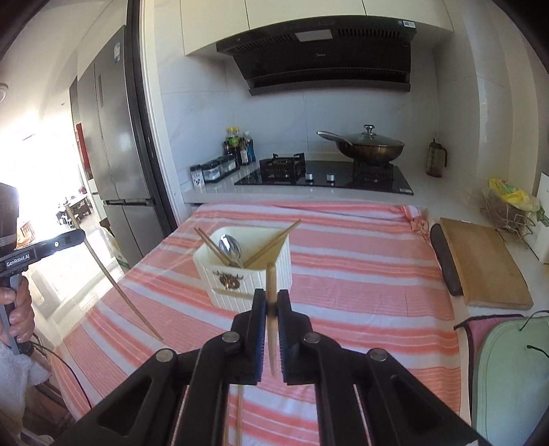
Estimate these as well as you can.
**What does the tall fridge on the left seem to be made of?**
Its doors look like grey metal, perhaps stainless steel.

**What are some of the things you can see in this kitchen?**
Utensil holder, stove, pan, range hood, fridge, cutting board, bottles

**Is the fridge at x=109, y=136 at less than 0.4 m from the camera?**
no

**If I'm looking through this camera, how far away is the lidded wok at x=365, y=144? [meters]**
0.735

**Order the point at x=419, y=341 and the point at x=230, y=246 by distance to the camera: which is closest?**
point at x=419, y=341

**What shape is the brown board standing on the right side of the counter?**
It is a flat, roughly rectangular board.

